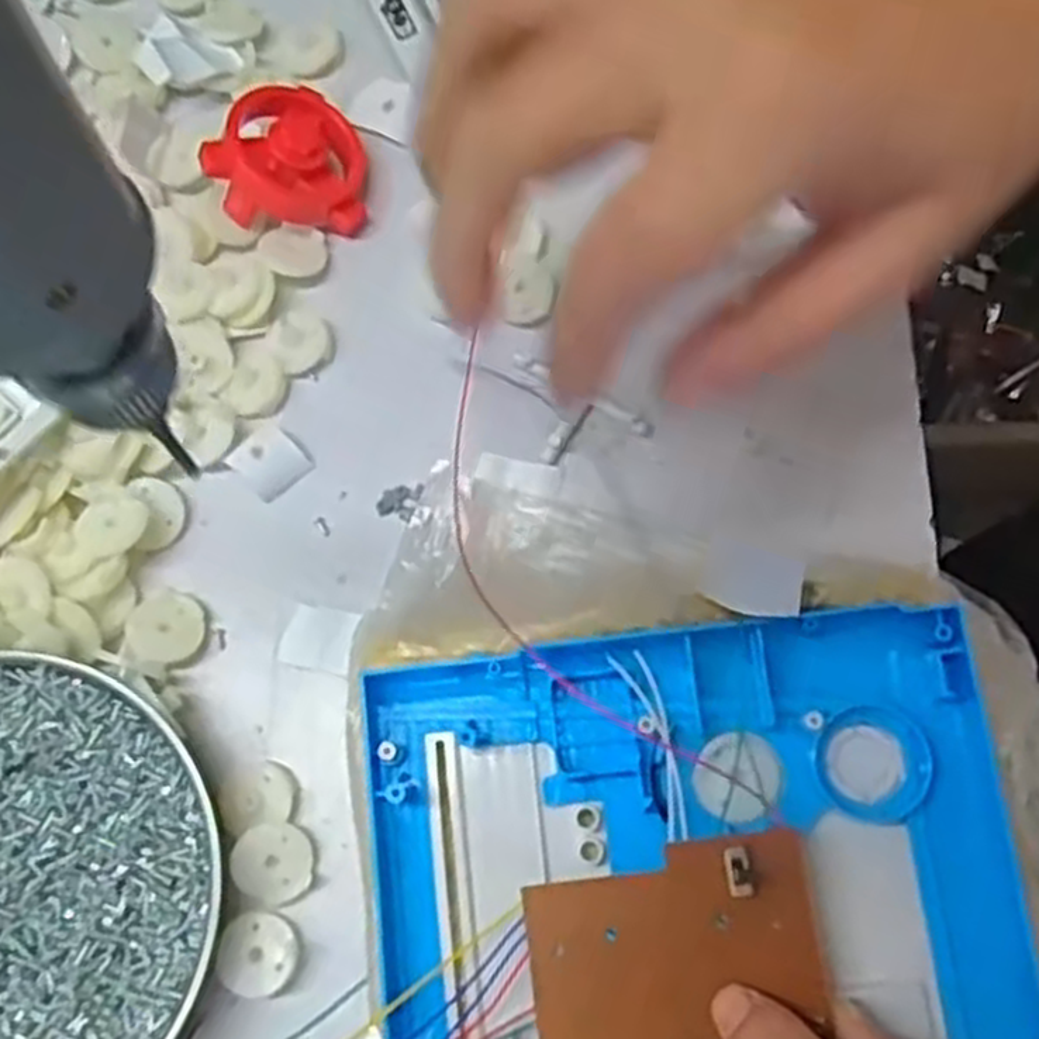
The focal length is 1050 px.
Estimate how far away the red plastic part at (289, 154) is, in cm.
36.7
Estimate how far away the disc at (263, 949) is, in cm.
30.4
